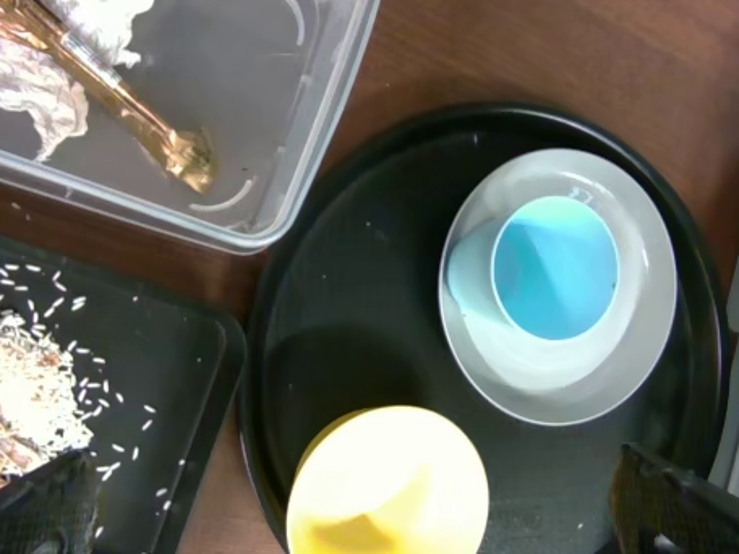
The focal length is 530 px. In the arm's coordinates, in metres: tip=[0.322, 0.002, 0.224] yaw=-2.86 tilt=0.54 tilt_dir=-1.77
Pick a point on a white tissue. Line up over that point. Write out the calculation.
White tissue: at (4, 63)
Where the gripper would land: (257, 350)
Gap right in the picture ≈ -0.133 m
Gap up in the picture ≈ 0.152 m
Picture right, in the arm's axes = (cos(yaw), sin(yaw)) = (cos(-2.86), sin(-2.86)) = (-0.961, -0.278)
Picture up, in the arm's axes = (-sin(yaw), cos(yaw)) = (0.278, -0.961)
Move = gap right × picture right + gap up × picture up = -0.133 × (-0.961, -0.278) + 0.152 × (0.278, -0.961) = (0.170, -0.109) m
Goal = tip + move = (0.322, 0.002) + (0.170, -0.109) = (0.492, -0.107) m
Distance to move = √(0.170² + (-0.109)²) = 0.202 m
Lined up to begin with (within 0.02 m)? 0.202 ≥ 0.02, so no
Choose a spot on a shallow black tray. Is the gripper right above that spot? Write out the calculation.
Shallow black tray: at (188, 404)
Where the gripper would land: (257, 350)
Gap right in the picture ≈ -0.040 m
Gap up in the picture ≈ -0.032 m
Picture right, in the arm's axes = (cos(yaw), sin(yaw)) = (cos(-2.86), sin(-2.86)) = (-0.961, -0.278)
Picture up, in the arm's axes = (-sin(yaw), cos(yaw)) = (0.278, -0.961)
Move = gap right × picture right + gap up × picture up = -0.040 × (-0.961, -0.278) + (-0.032) × (0.278, -0.961) = (0.030, 0.042) m
Goal = tip + move = (0.322, 0.002) + (0.030, 0.042) = (0.352, 0.044) m
Distance to move = √(0.030² + 0.042²) = 0.052 m
Lined up (within 0.02 m)? 0.052 ≥ 0.02, so no
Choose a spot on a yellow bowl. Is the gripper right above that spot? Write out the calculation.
Yellow bowl: at (383, 490)
Where the gripper would land: (257, 350)
Gap right in the picture ≈ 0.082 m
Gap up in the picture ≈ -0.092 m
Picture right, in the arm's axes = (cos(yaw), sin(yaw)) = (cos(-2.86), sin(-2.86)) = (-0.961, -0.278)
Picture up, in the arm's axes = (-sin(yaw), cos(yaw)) = (0.278, -0.961)
Move = gap right × picture right + gap up × picture up = 0.082 × (-0.961, -0.278) + (-0.092) × (0.278, -0.961) = (-0.104, 0.066) m
Goal = tip + move = (0.322, 0.002) + (-0.104, 0.066) = (0.218, 0.068) m
Distance to move = √((-0.104)² + 0.066²) = 0.123 m
Lined up (within 0.02 m)? 0.123 ≥ 0.02, so no
